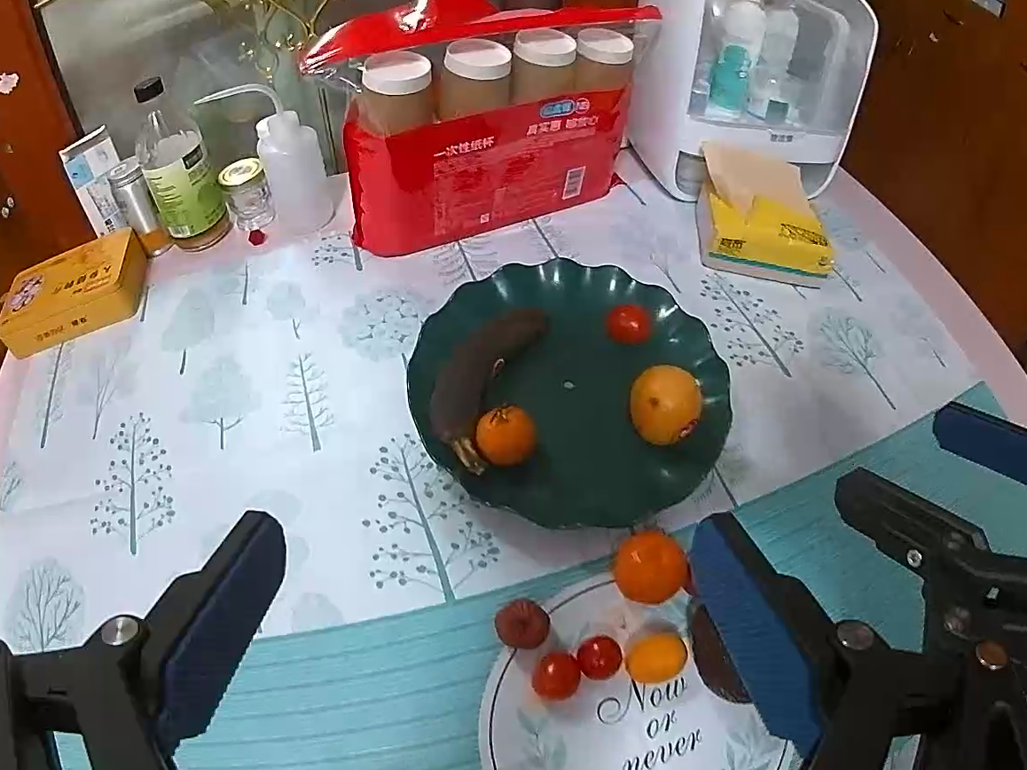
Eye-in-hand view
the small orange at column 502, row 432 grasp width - 39 mm
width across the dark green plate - 238 mm
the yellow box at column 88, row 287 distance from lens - 438 mm
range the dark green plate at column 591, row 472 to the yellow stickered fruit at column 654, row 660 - 138 mm
